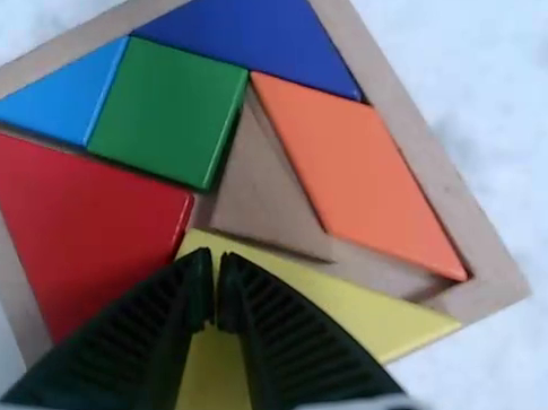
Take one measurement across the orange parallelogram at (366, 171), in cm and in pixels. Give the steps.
Actual span ≈ 2.7 cm
Edges: (312, 203), (399, 153)
Span in the image = √((399 − 312)² + (203 − 153)²) = 100 px
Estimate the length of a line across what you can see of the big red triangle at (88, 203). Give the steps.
Actual span ≈ 4.3 cm
Edges: (10, 235), (153, 178)
Span in the image = √((153 − 10)² + (235 − 178)²) = 154 px
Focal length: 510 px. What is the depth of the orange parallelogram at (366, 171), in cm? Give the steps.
Distance = focal length × actual span / span in the image = 510 × 2.7 / 100 = 13.8 cm
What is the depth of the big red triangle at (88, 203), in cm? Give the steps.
Distance = focal length × actual span / span in the image = 510 × 4.3 / 154 = 14.2 cm
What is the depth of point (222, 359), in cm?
12.9
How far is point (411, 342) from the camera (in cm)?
12.7
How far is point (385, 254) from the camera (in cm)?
13.3
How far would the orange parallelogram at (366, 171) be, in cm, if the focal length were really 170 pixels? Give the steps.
Distance = focal length × actual span / span in the image = 170 × 2.7 / 100 = 4.6 cm
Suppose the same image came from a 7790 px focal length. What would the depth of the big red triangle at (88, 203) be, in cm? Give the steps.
Distance = focal length × actual span / span in the image = 7790 × 4.3 / 154 = 217.5 cm
